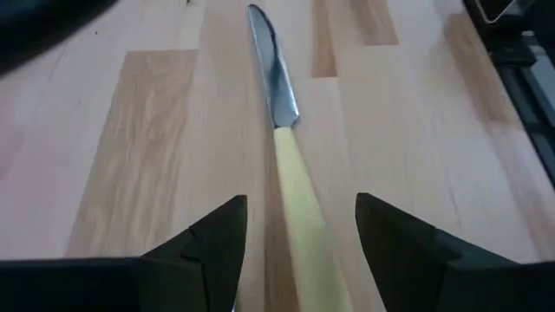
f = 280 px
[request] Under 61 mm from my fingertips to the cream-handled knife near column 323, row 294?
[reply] yes
